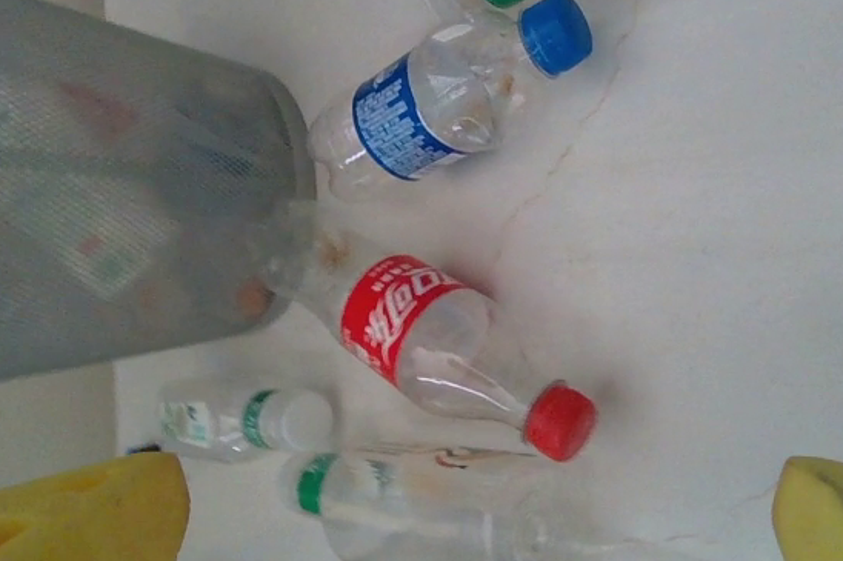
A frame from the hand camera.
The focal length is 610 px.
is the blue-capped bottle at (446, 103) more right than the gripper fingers no
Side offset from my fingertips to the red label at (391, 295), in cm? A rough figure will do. 4 cm to the left
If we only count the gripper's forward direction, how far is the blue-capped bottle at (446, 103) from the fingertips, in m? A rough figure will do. 0.21 m
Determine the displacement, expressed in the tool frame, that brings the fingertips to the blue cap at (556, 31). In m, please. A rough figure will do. 0.03 m to the right, then 0.05 m up, then 0.19 m forward
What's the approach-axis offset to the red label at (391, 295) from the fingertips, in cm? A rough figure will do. 19 cm
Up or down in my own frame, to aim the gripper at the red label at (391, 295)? down
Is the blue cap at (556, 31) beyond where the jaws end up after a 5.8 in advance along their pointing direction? yes
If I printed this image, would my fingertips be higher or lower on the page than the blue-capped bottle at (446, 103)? lower
